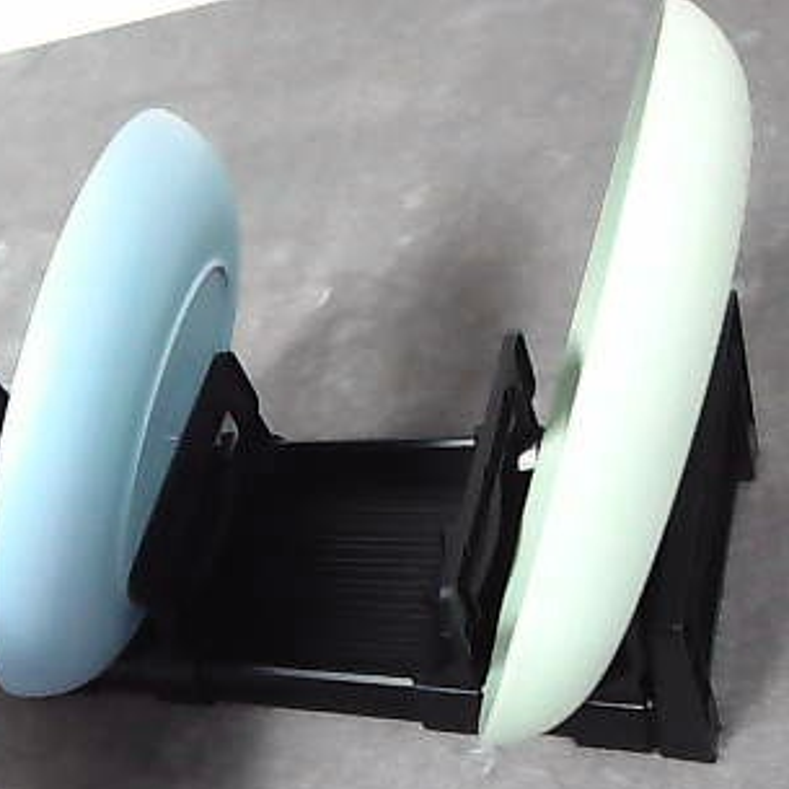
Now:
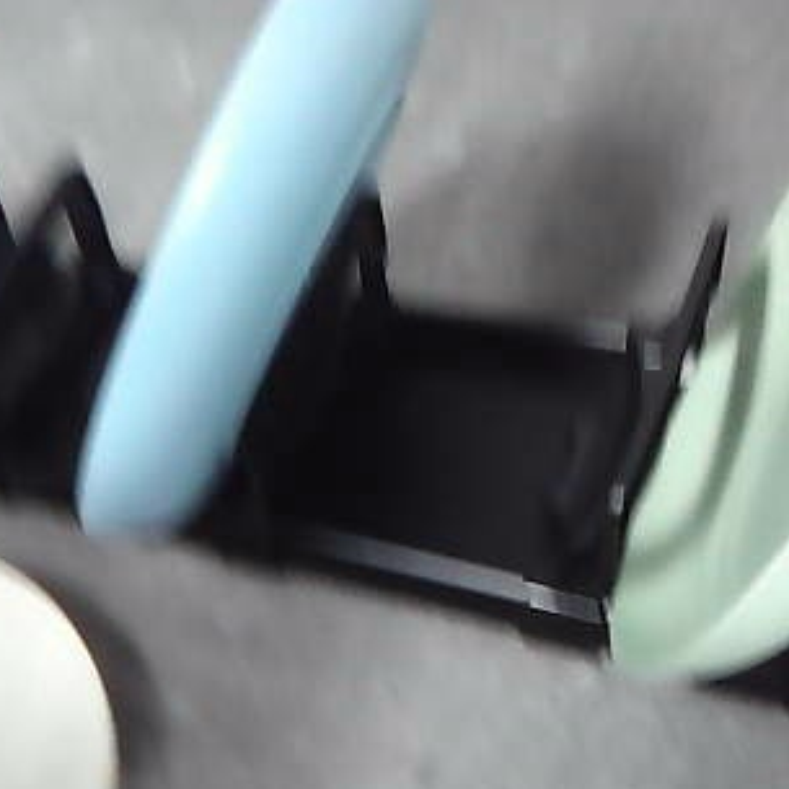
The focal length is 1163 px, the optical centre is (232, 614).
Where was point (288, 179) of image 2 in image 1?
[92, 389]
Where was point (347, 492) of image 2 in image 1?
[260, 618]
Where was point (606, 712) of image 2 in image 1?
[504, 781]
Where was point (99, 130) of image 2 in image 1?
[21, 331]
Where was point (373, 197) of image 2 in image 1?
[227, 362]
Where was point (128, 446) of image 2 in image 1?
[12, 626]
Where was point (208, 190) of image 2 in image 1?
[22, 413]
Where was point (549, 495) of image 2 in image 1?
[433, 590]
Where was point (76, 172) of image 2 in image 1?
out of view
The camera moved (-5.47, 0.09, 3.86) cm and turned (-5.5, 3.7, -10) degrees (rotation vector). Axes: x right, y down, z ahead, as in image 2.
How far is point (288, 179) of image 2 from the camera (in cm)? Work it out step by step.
Same point in image 1: (92, 389)
Lens distortion: small
With the camera's turn undone = (92, 389) rotated by (5.5, -3.7, 10) degrees = (64, 240)
Parallax in x = 64 - 288 = -224 px
Pixels from centre = 64 - 232 = -168 px
Depth = (focal length * move right - pixels from centre * move ahead) / parallax = (1163 * (-5.47) - (-168) * 3.86) / (-224) = (-6361.61 - (-648.48)) / (-224) = -5713.13 / (-224) = 25.5 cm
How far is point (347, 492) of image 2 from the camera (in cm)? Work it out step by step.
Same point in image 1: (260, 618)
Lens distortion: small
With the camera's turn undone = (260, 618) rotated by (5.5, -3.7, 10) degrees = (194, 505)
Parallax in x = 194 - 347 = -153 px
Pixels from centre = 194 - 232 = -38 px
Depth = (focal length * move right - pixels from centre * move ahead) / parallax = (1163 * (-5.47) - (-38) * 3.86) / (-153) = (-6361.61 - (-146.68)) / (-153) = -6214.93 / (-153) = 40.6 cm
